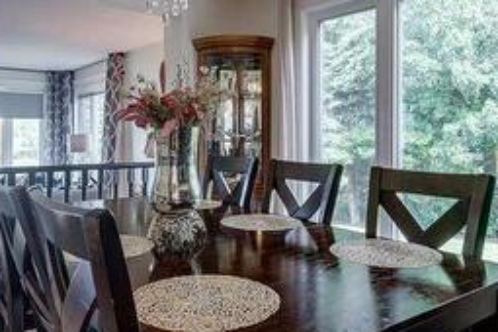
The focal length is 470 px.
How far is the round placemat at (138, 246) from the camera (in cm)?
151.7
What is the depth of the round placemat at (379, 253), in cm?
144.8
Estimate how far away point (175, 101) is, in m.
1.46
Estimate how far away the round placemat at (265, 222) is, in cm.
191.1
